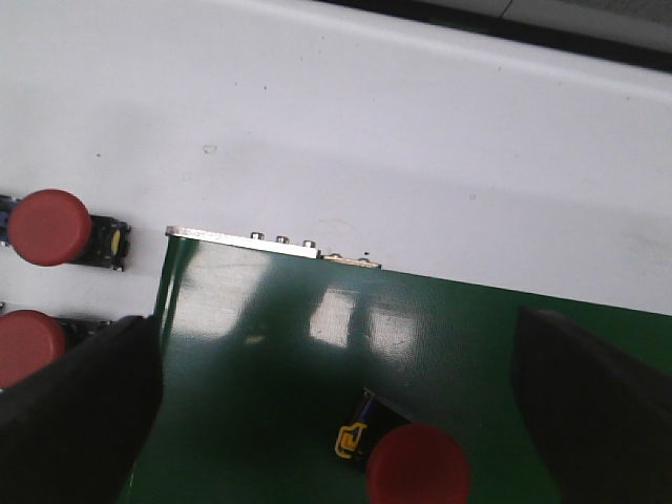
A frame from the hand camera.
Looking down the gripper's axis, the fingertips are behind the red button seen at (32, 336) by 117mm.
The horizontal offset in the image from the tool tip to the red button seen at (32, 336) is 141mm to the left.
Measured sideways from the fingers, the position of the red cap seen at (49, 221) is 137mm to the left.
